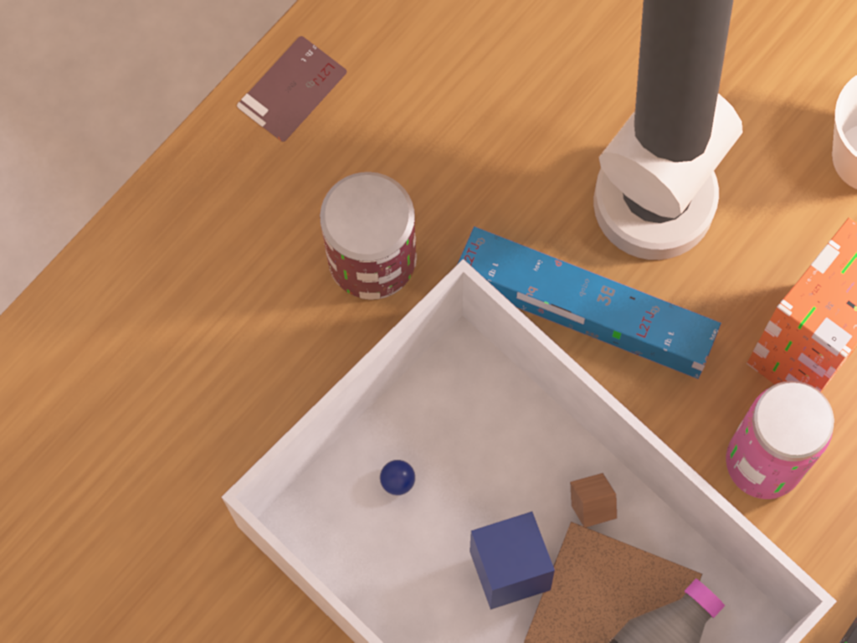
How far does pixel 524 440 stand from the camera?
160.7 cm

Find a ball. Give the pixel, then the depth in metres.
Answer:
(397, 477), 1.570 metres

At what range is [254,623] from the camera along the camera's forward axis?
1570 millimetres

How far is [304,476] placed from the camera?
1600mm

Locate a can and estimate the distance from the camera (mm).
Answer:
(369,234), 1546 mm

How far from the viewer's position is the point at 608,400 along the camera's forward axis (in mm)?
1495

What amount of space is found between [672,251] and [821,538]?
0.861ft

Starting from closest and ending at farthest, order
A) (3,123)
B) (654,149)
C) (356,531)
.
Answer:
1. (654,149)
2. (356,531)
3. (3,123)

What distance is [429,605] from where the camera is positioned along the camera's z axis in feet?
5.149

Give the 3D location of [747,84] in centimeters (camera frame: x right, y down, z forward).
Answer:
(27.4, -20.3, 169.8)

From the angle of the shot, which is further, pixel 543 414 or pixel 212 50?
pixel 212 50

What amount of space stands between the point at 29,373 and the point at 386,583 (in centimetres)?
34.3

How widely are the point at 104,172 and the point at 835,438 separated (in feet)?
3.659

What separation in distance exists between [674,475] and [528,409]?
6.33 inches

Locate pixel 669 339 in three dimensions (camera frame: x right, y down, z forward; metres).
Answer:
(0.194, 0.014, 1.588)

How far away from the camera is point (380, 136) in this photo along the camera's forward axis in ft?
5.536

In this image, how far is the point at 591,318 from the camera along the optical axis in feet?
5.229

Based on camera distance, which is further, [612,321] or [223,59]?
[223,59]

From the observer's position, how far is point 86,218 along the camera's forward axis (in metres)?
2.391
